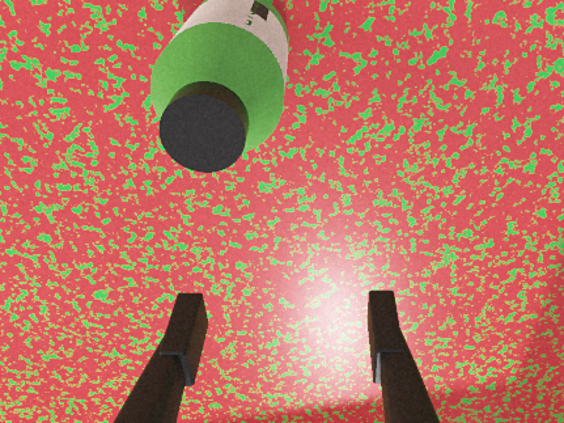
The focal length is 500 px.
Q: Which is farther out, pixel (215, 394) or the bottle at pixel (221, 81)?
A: Pixel (215, 394).
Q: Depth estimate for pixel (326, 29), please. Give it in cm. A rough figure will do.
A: Estimated at 27 centimeters.
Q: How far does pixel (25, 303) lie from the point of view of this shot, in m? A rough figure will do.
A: Its depth is about 0.39 meters.
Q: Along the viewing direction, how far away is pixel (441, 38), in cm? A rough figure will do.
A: 27 centimeters from the camera.
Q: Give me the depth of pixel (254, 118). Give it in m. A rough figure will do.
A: Close to 0.19 meters.
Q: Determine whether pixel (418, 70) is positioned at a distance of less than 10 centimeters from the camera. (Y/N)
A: N
